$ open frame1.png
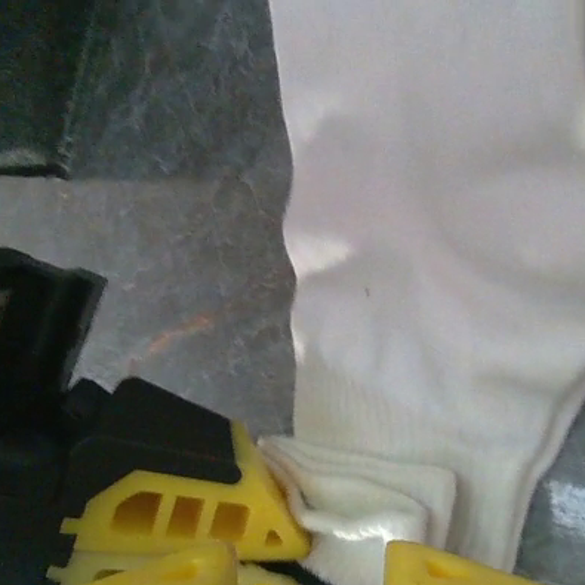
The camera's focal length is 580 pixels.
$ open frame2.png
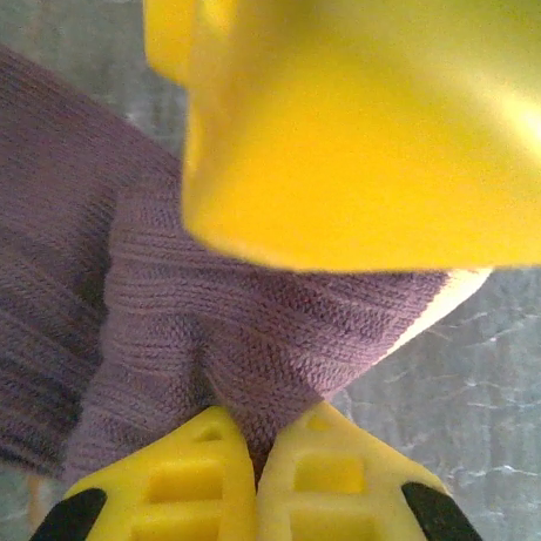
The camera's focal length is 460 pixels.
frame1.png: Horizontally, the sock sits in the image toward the right.
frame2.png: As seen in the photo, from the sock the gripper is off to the right.
